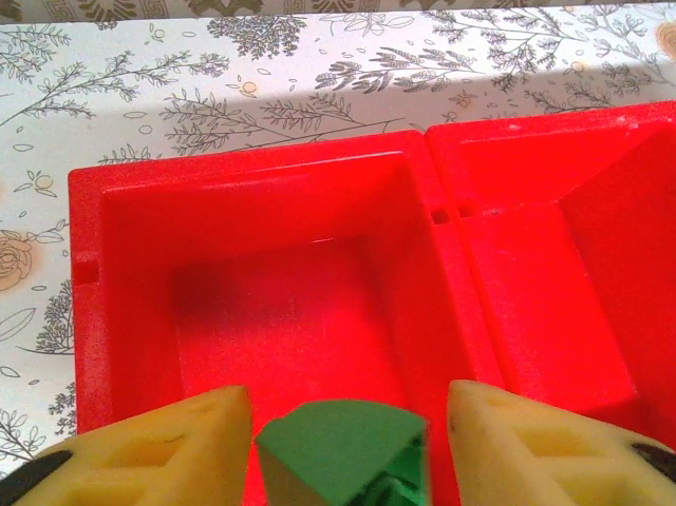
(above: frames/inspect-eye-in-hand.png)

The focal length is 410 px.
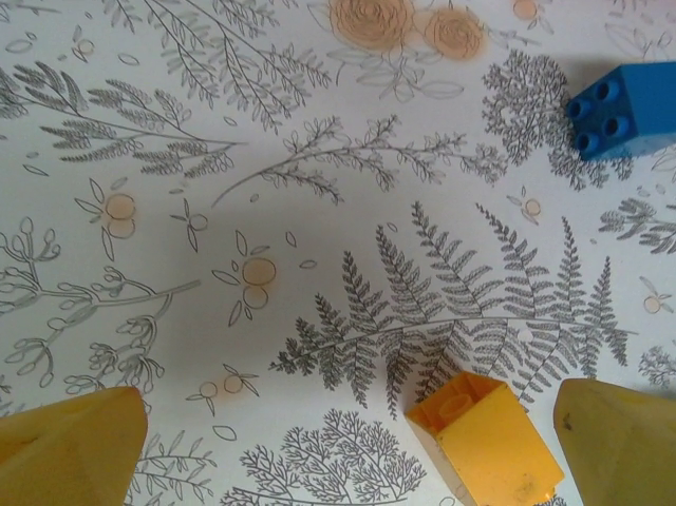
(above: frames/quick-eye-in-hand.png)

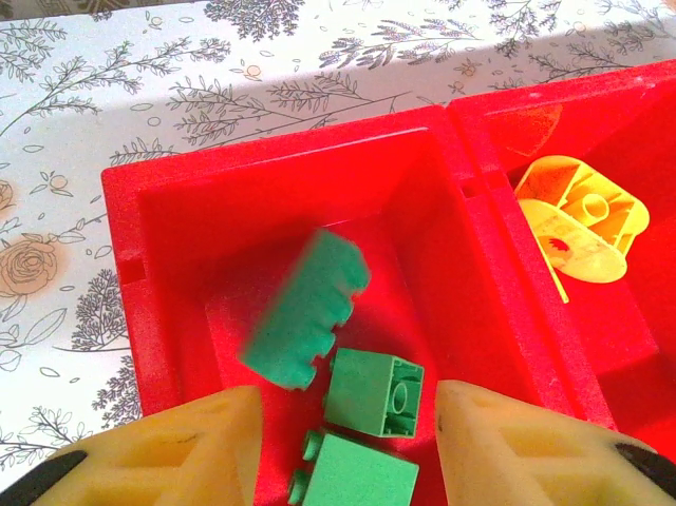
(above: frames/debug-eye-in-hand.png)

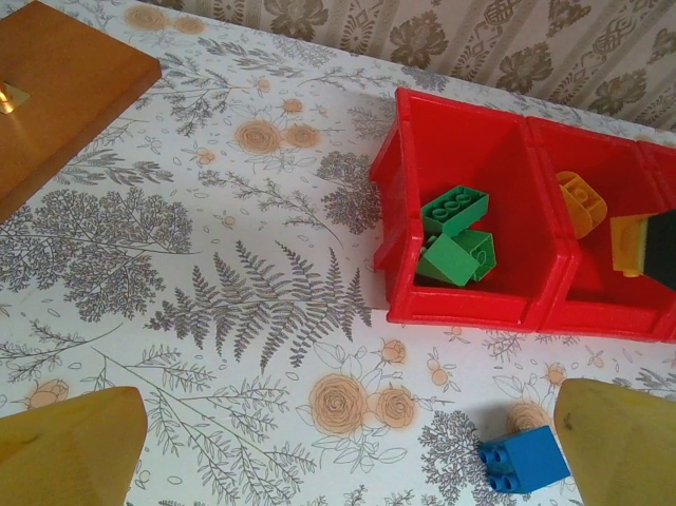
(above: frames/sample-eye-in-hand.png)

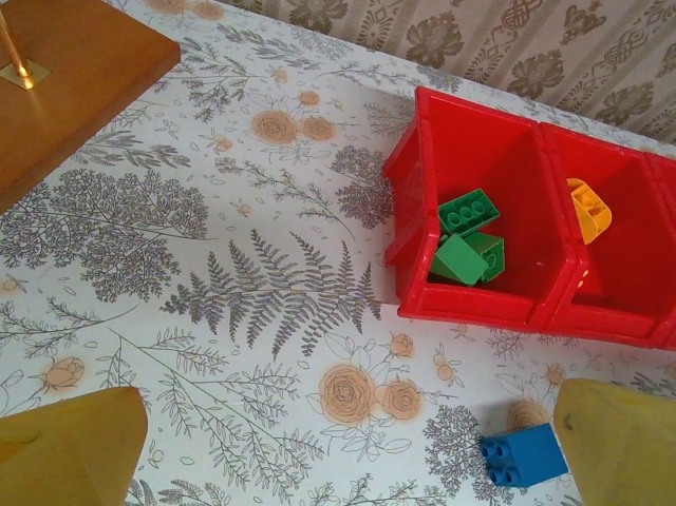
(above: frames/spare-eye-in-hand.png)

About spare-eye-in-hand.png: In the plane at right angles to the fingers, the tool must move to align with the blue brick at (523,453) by 4.6 inches to the right and 6.5 inches down.
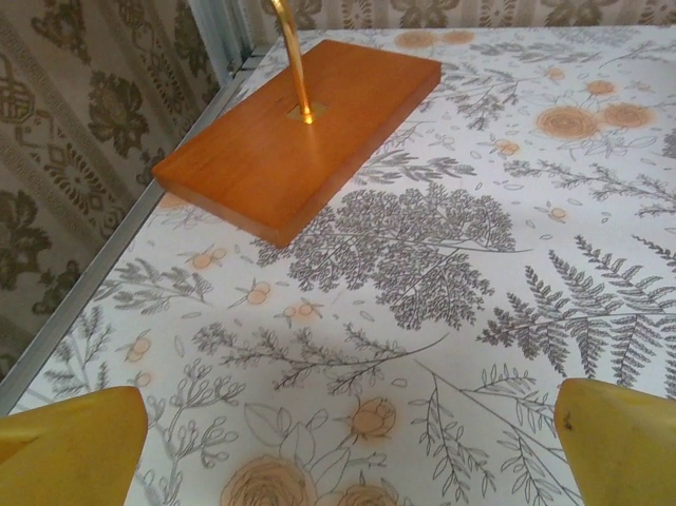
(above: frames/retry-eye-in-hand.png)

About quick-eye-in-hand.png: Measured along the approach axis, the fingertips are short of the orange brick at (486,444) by 1.0 inches.
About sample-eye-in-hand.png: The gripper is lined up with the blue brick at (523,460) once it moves 4.5 inches to the right and 6.3 inches down.
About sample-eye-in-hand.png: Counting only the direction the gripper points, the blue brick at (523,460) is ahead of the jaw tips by 4.2 inches.
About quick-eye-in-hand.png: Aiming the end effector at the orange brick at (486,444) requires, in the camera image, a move down.
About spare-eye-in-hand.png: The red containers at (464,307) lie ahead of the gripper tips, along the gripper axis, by 7.3 inches.
